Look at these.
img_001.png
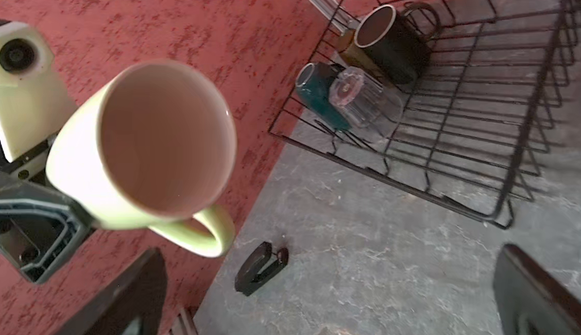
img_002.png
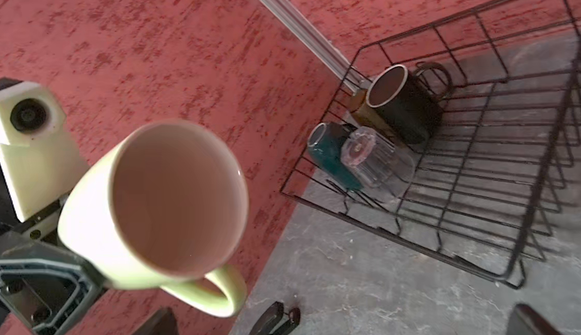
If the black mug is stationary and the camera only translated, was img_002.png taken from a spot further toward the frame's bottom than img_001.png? No.
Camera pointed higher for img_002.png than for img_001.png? Yes.
